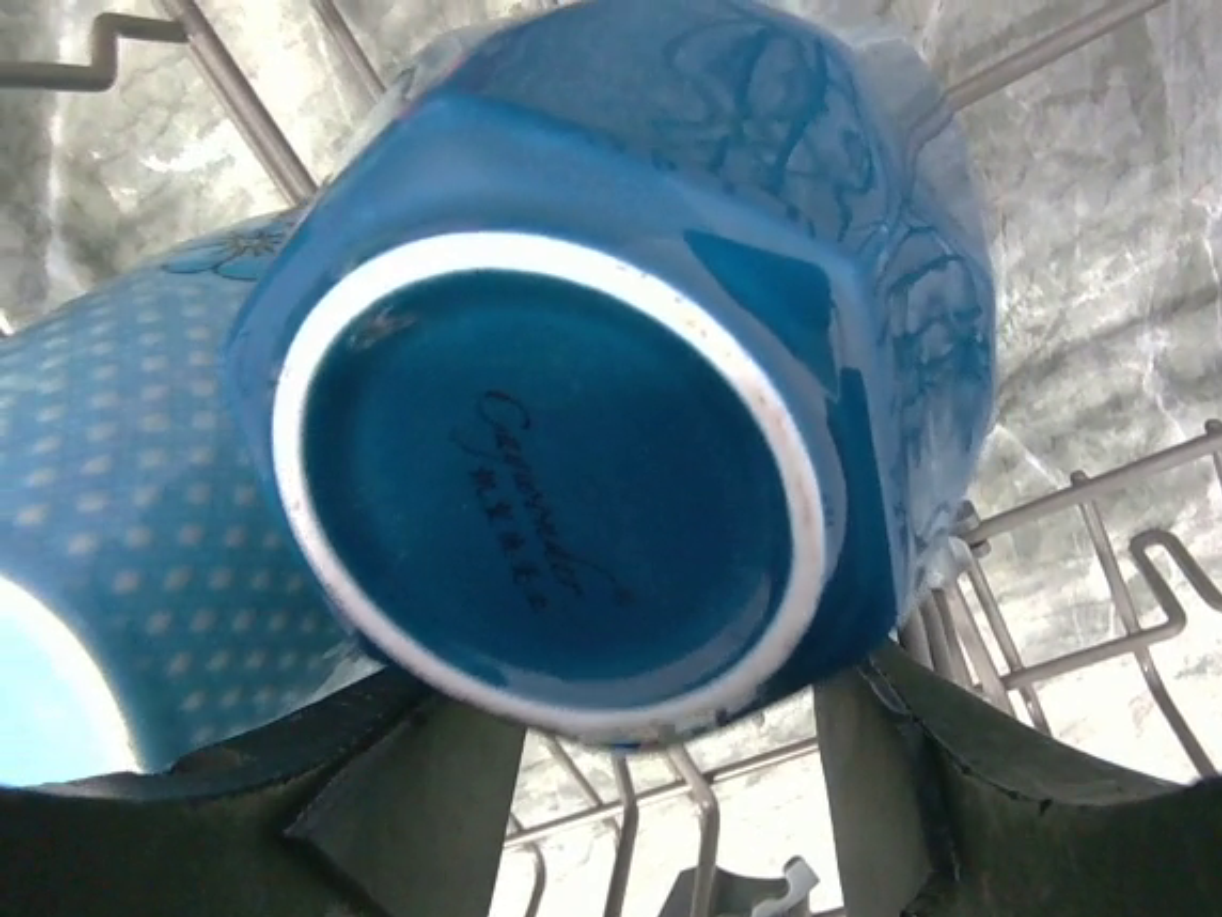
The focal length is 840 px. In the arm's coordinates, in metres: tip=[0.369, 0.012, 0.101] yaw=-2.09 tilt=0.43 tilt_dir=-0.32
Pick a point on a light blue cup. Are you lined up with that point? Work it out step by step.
Light blue cup: at (167, 625)
Going straight down, the gripper lands at: (714, 431)
Gap right in the picture: about -0.052 m
Gap up in the picture: about 0.028 m (measured parallel to the ground, though from here the point appears below the landing spot)
Picture right, in the arm's axes = (cos(yaw), sin(yaw)) = (cos(-2.09), sin(-2.09)) = (-0.496, -0.868)
Picture up, in the arm's axes = (-sin(yaw), cos(yaw)) = (0.868, -0.496)
Move = gap right * picture right + gap up * picture up = -0.052 * (-0.496, -0.868) + 0.028 * (0.868, -0.496) = (0.050, 0.031) m
Target = tip + move = (0.369, 0.012) + (0.050, 0.031) = (0.419, 0.043) m
Distance to move = sqrt(0.050^2 + 0.031^2) = 0.059 m
Lined up (within 0.02 m)? 0.059 >= 0.02, so no
